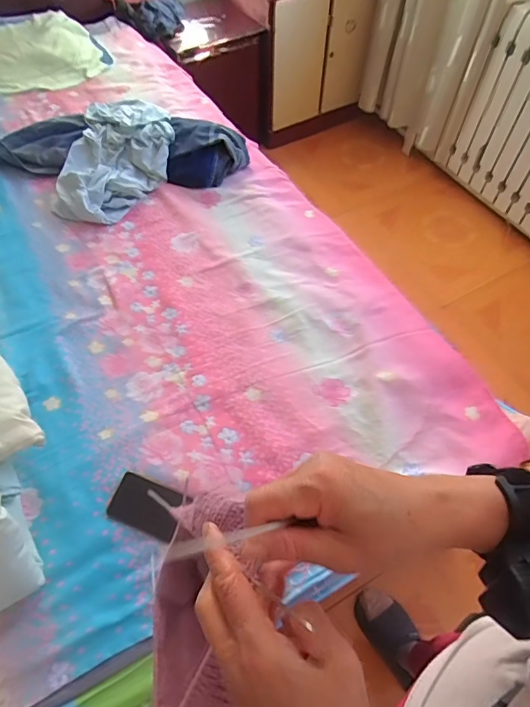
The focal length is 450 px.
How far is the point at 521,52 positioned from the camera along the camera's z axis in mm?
1453

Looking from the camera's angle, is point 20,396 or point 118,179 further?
point 118,179

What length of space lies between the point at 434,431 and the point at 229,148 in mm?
896

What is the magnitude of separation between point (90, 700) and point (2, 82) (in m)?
1.793

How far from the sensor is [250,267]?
1038 mm

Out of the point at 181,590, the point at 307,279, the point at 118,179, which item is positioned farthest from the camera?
the point at 118,179

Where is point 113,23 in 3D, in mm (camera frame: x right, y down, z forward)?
(-610, -1329, 1822)

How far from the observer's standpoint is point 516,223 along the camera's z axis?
171.1cm

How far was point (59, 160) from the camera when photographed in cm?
123.2

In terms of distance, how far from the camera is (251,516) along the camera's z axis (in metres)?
0.258

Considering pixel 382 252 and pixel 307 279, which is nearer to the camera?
pixel 307 279

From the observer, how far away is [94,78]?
62.78 inches

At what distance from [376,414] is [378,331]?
7.23 inches

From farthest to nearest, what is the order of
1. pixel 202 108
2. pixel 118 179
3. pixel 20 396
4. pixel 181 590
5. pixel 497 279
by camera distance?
pixel 497 279 → pixel 202 108 → pixel 118 179 → pixel 20 396 → pixel 181 590

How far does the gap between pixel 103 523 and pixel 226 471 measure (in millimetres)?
214

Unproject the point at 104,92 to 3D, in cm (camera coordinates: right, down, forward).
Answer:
(-54.8, -89.0, 154.0)

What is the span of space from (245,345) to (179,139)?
0.659m

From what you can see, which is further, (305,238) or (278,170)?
(278,170)

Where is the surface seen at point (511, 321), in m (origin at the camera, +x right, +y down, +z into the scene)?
(0.849, -0.111, 1.552)

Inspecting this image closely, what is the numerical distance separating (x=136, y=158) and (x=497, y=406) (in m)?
1.051

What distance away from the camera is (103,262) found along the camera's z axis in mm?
1073

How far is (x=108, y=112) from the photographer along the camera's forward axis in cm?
127.5

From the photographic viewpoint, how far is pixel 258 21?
6.563ft
